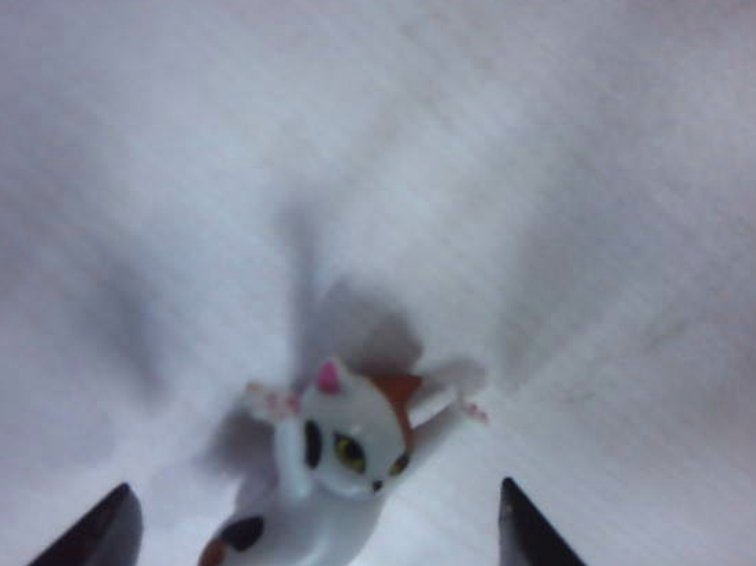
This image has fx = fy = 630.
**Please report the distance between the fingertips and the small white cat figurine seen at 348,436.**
9 mm

